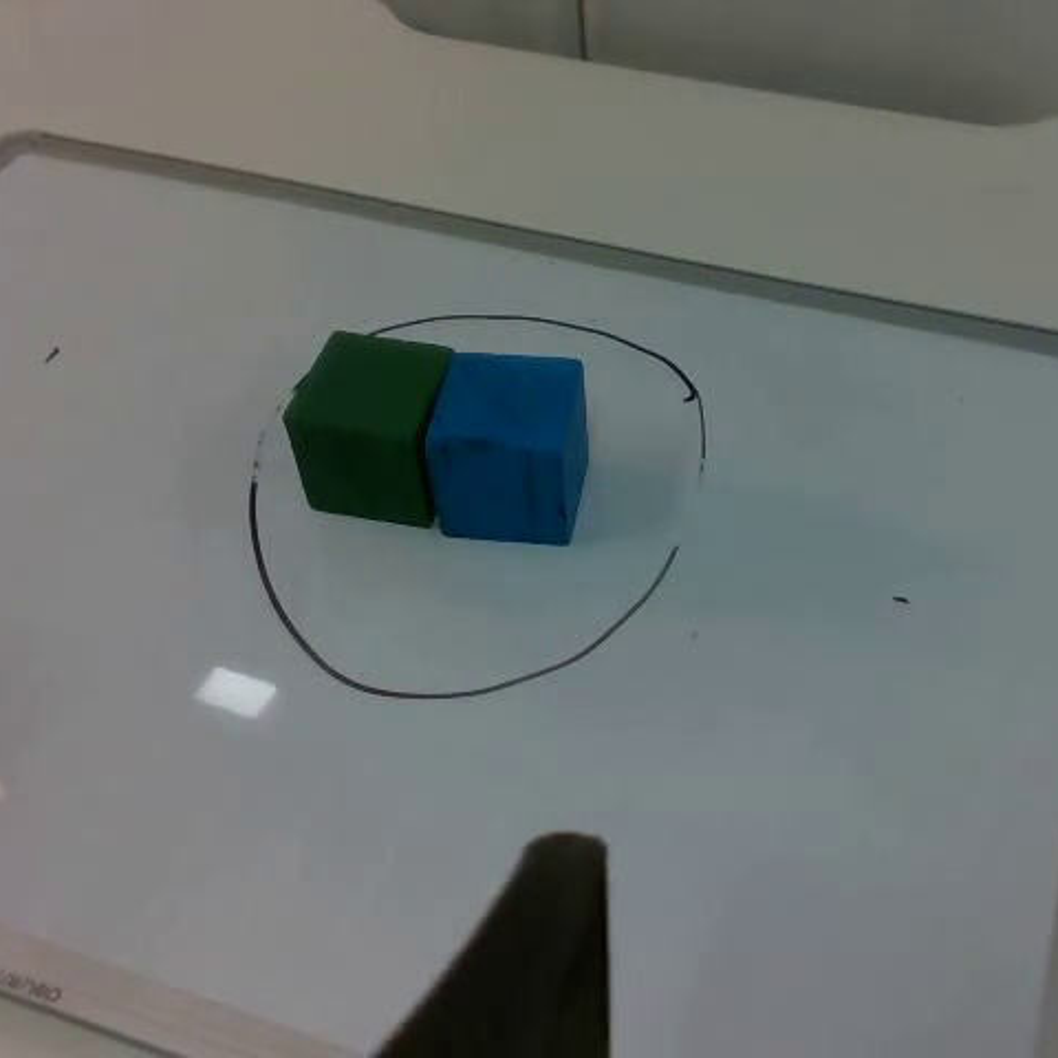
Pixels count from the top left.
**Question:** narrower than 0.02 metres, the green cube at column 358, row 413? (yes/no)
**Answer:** no

